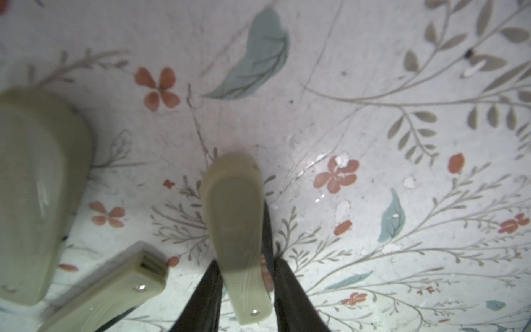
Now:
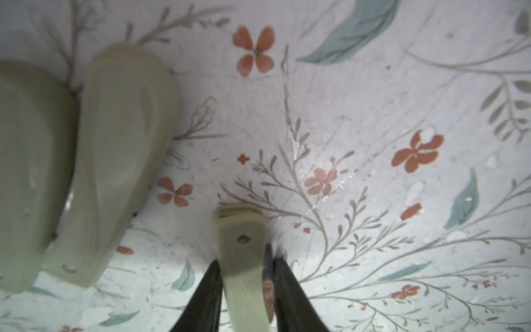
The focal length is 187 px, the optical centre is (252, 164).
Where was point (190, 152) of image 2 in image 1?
[115, 178]
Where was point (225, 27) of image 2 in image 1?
[125, 68]
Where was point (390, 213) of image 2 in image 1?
[323, 229]
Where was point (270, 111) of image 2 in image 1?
[185, 141]
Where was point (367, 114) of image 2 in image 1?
[280, 142]
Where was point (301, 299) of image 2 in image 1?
on the gripper
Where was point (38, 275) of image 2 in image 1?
out of view
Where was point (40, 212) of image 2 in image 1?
out of view
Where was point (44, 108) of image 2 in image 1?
out of view
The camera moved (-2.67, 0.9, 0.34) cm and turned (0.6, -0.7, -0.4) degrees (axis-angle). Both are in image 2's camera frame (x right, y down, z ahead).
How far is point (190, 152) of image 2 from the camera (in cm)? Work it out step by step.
In image 1: (115, 178)
Lens distortion: small
With the camera's turn undone = (115, 178) rotated by (-0.6, 0.7, 0.4) degrees = (118, 179)
Shift in x = 118 - 190 = -72 px
Pixels from centre = 118 - 252 = -134 px
Depth = (focal length × move right - pixels from centre × move ahead) / shift = (187 × (-2.67) - (-134) × 0.34) / (-72) = (-499.29 - (-45.56)) / (-72) = -453.73 / (-72) = 6.3 cm
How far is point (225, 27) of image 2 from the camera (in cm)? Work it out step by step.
In image 1: (125, 68)
Lens distortion: small, but non-square pixels can throw off triangulation
Estimated depth ≈ 4.8 cm
